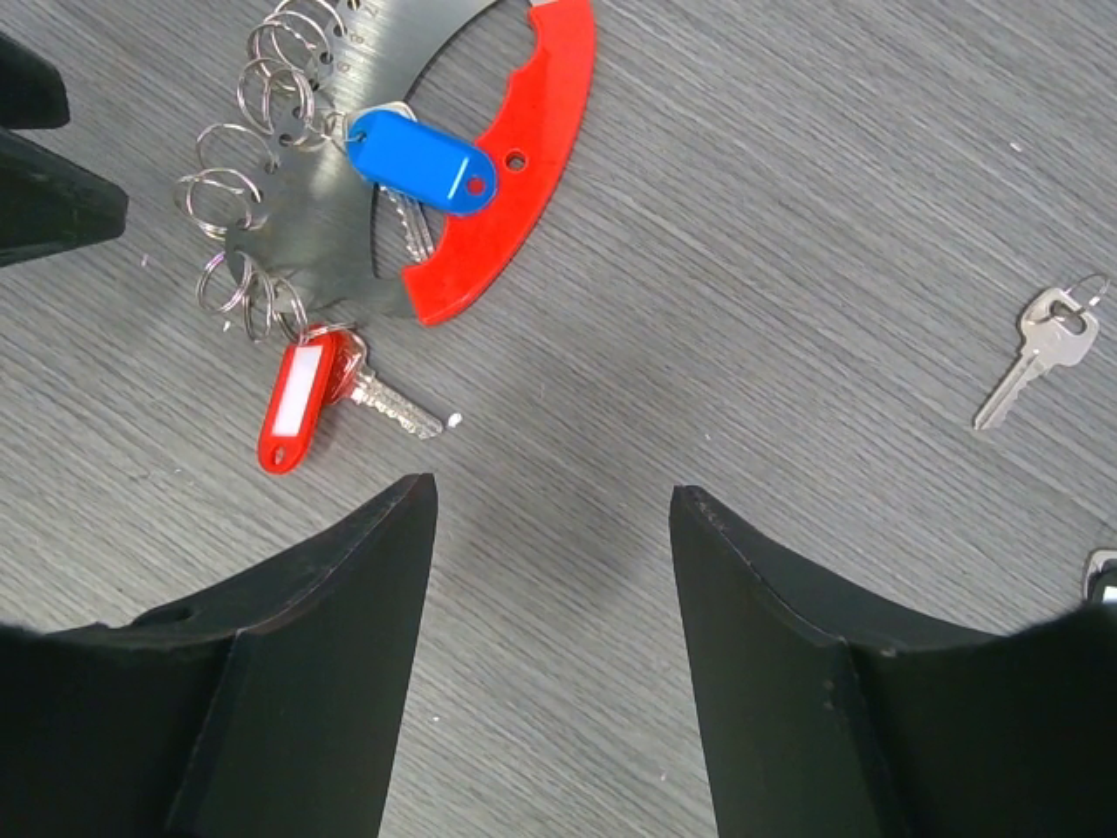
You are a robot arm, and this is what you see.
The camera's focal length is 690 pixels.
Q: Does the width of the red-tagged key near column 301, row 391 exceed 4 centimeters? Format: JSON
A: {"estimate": false}
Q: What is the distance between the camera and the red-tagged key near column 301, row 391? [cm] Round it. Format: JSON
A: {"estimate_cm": 21}
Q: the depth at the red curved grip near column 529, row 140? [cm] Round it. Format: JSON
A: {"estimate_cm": 22}
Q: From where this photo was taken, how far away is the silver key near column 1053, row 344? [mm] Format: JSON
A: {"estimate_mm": 222}
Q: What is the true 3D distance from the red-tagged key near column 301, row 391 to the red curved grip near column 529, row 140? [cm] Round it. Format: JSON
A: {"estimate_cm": 11}
